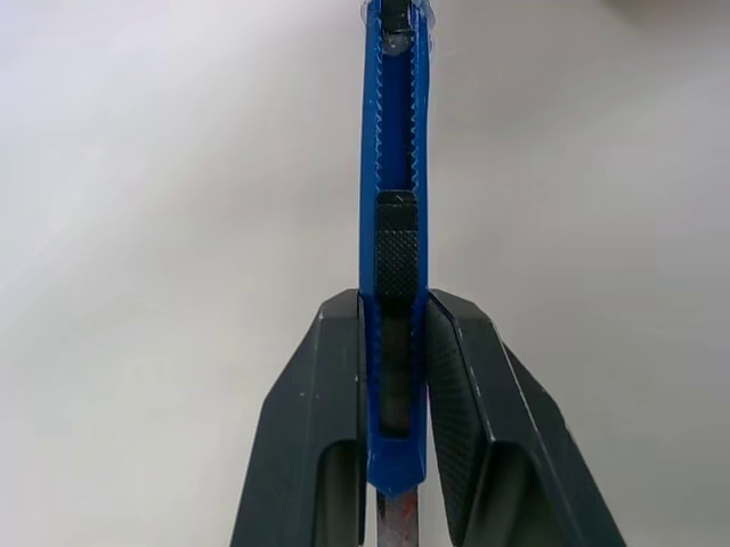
the camera and the slim dark-blue pen-like cutter located at <394, 171> more than 0.04 m apart?
yep

Pixel <418, 283> is how far from pixel <365, 287>? Measure in meters. No need to be exact. Leave out the unit.
0.01

Compute the depth of pixel <418, 283> in camera coordinates. Measure in meters. No need to be exact. Leave out the unit.
0.09

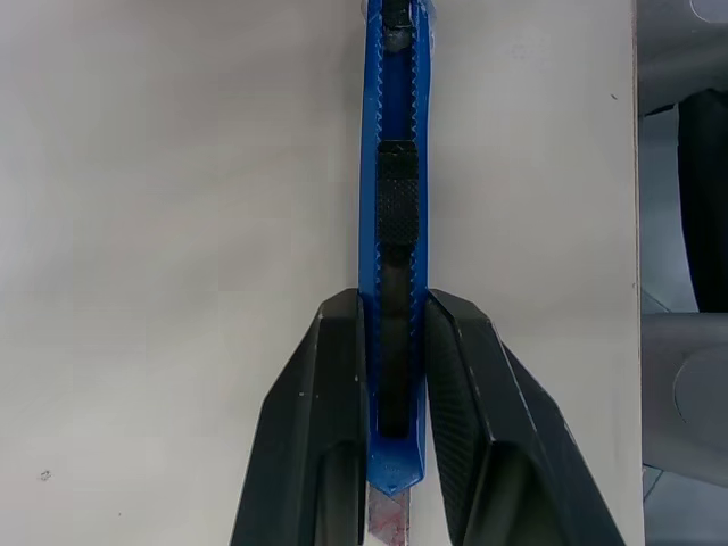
the camera and the blue cutter located at <393, 205> more than 0.04 m apart?
yep

Pixel <388, 170> is how far from pixel <490, 165>? Measure in meters. No need to be exact. Leave out the unit.
0.03

Compute the depth of pixel <415, 24> in camera coordinates. Measure in meters. No need to be exact. Leave out the unit.
0.10

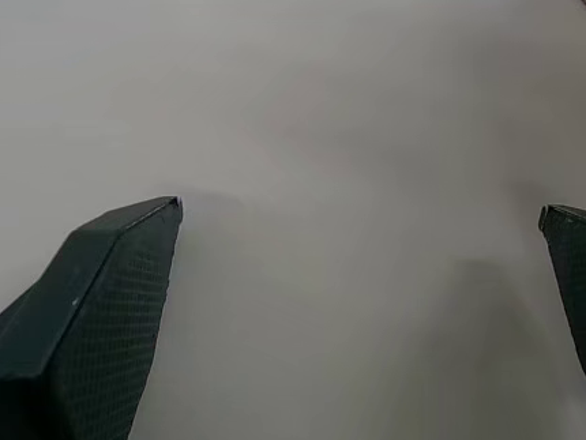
the camera and pixel <577, 333> more than 0.05 m apart?
yep

Pixel <577, 333> is how far from pixel <265, 397>? Measure in meters. No need to be exact. Leave out the unit.
0.05

Compute the depth of pixel <53, 323> in camera coordinates. Measure in meters. No need to be exact. Leave out the unit.
0.06

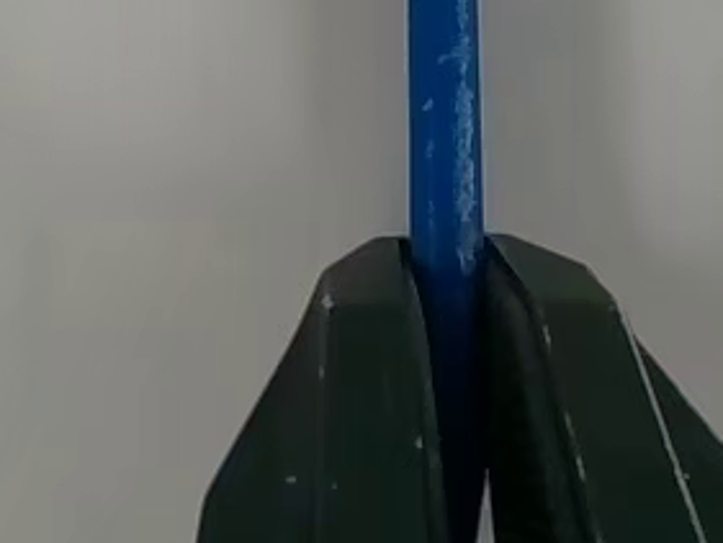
the camera and pixel <621, 117> more than 0.16 m apart?
nope

Pixel <621, 117> is how far from pixel <245, 533>? Measure in meters. No need to be exact. Leave out the unit.
0.06

Compute the depth of pixel <436, 263> in camera coordinates. Measure in meters. No need to be exact. Leave out the unit.
0.09

